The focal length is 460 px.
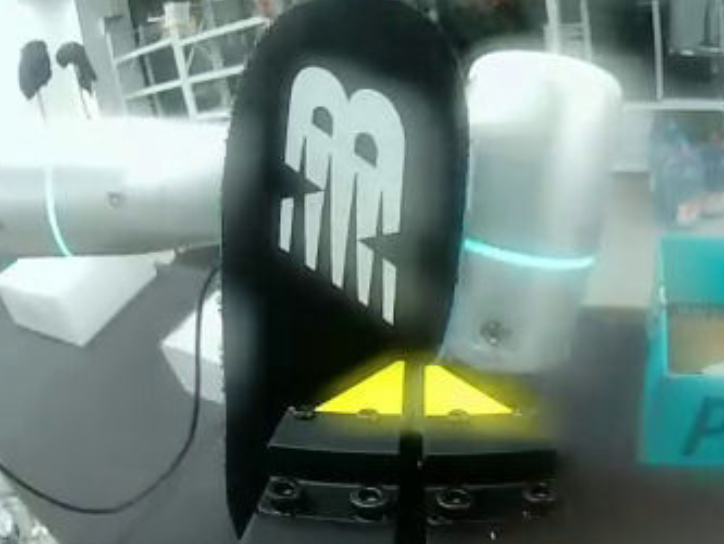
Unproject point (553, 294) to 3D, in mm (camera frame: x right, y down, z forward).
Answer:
(105, 15, 241)

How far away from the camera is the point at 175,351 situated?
0.68 metres

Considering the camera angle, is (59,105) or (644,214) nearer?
(644,214)

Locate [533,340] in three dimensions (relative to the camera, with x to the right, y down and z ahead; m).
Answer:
(0.098, 0.042, 0.252)

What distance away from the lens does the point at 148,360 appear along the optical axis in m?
0.83

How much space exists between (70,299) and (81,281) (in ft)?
0.16

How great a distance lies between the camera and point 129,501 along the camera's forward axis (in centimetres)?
54.5

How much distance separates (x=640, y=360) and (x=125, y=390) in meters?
0.86

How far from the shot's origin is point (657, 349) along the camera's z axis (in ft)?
1.40

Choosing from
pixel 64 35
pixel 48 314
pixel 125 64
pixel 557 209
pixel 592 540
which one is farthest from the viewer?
pixel 125 64

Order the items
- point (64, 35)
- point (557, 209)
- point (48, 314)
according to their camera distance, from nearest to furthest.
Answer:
point (557, 209)
point (48, 314)
point (64, 35)

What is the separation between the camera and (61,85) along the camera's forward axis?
359.0 centimetres

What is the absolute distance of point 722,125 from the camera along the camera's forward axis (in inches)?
80.21

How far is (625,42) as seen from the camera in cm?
214.7

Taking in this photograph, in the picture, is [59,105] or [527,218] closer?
[527,218]

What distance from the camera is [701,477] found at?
0.39 metres

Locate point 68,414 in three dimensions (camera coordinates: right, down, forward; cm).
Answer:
(-55.5, 29.0, 71.2)

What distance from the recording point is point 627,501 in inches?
16.09

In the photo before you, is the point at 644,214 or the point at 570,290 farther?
the point at 644,214

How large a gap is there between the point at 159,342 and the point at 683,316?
951 millimetres

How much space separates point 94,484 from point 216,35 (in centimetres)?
405.3

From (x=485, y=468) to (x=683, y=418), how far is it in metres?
0.44

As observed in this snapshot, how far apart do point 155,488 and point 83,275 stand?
555 mm
